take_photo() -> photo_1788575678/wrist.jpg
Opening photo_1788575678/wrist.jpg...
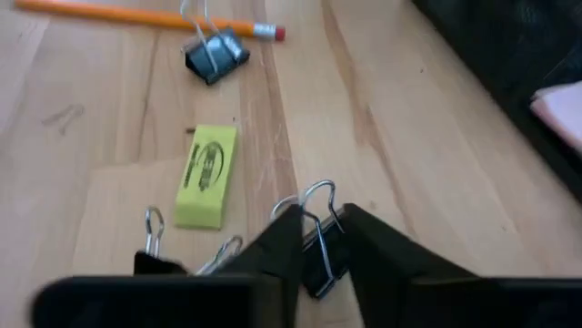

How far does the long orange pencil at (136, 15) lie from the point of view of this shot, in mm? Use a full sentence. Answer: The long orange pencil at (136, 15) lies at roughly 186 mm from the camera.
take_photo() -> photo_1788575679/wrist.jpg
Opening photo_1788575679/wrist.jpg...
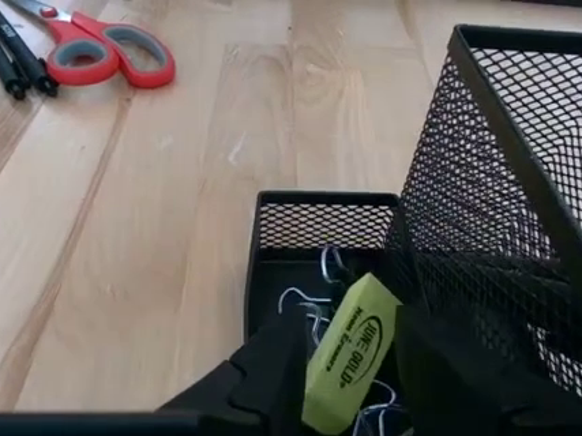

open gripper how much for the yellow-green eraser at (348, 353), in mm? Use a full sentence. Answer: The true width of the yellow-green eraser at (348, 353) is 20 mm.
